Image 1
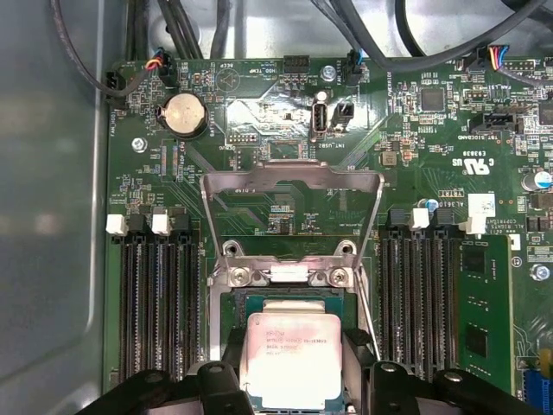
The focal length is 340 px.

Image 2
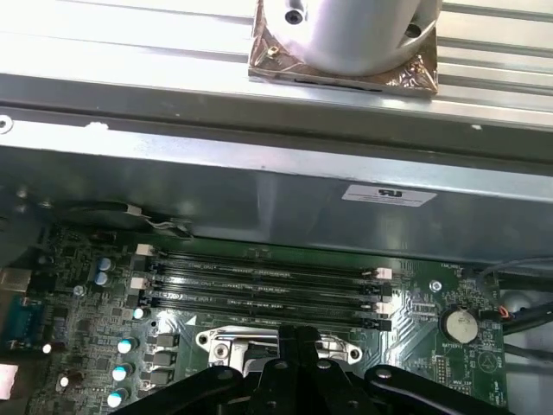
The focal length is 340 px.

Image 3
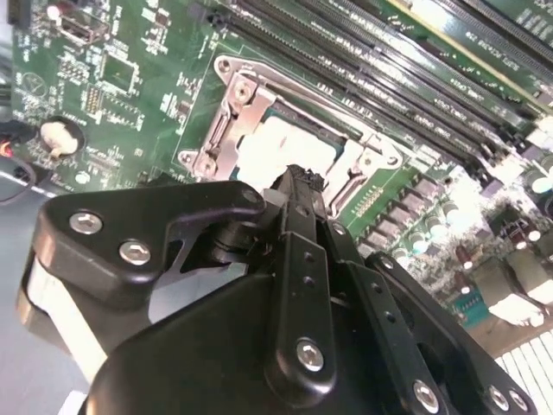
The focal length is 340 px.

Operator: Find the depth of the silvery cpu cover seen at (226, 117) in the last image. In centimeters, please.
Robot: 16.5
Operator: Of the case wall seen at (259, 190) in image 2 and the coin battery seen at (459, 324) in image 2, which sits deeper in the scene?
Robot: coin battery
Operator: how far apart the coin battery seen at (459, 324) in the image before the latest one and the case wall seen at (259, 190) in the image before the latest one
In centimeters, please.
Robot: 16.5
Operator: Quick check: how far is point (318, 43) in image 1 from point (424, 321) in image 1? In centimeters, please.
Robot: 15.3
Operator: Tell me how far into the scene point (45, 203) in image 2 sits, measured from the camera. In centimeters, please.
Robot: 17.4
